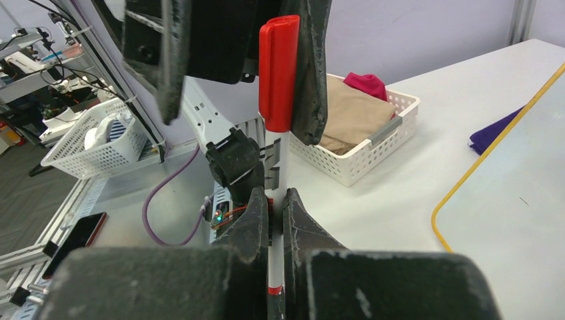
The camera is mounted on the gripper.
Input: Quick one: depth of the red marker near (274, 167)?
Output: about 12.0 centimeters
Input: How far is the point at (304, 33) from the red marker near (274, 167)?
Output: about 5.6 centimeters
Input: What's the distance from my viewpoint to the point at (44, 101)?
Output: about 116.0 centimeters
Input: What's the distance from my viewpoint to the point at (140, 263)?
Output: about 3.3 centimeters
